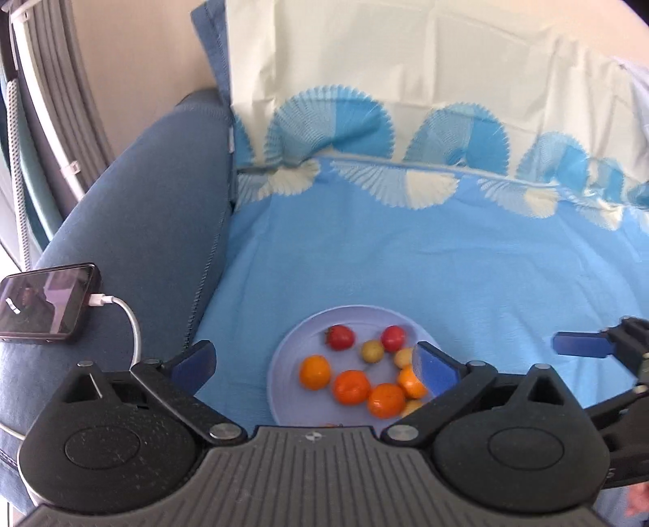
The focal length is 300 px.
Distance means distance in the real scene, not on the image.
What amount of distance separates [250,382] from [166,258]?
15.5cm

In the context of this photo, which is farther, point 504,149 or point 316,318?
point 504,149

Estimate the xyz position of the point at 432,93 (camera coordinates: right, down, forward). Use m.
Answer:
(0.223, -0.342, 0.475)

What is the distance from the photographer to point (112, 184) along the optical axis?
29.8 cm

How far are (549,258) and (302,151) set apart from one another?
1.636ft

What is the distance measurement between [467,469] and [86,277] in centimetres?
25.8

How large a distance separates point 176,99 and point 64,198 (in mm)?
379

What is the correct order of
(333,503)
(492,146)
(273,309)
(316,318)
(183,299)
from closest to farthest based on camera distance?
(333,503)
(183,299)
(316,318)
(273,309)
(492,146)

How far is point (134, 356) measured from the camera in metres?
0.168

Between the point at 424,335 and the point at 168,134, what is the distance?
0.467 metres

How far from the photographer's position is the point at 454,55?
1.402 ft

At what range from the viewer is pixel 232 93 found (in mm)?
474

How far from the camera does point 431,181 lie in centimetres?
54.4

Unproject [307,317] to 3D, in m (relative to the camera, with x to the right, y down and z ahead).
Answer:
(-0.010, 0.055, 0.360)

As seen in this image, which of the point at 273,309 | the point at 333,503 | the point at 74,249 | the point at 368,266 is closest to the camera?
the point at 333,503

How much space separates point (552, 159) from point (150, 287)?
835mm

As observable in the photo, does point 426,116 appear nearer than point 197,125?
No

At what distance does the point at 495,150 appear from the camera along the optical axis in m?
0.543

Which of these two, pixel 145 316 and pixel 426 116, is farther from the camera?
pixel 426 116

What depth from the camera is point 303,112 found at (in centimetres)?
49.2

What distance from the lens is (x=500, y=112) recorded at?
19.33 inches

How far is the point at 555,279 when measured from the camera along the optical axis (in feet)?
1.288

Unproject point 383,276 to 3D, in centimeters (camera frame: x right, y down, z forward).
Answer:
(9.1, 0.7, 40.6)
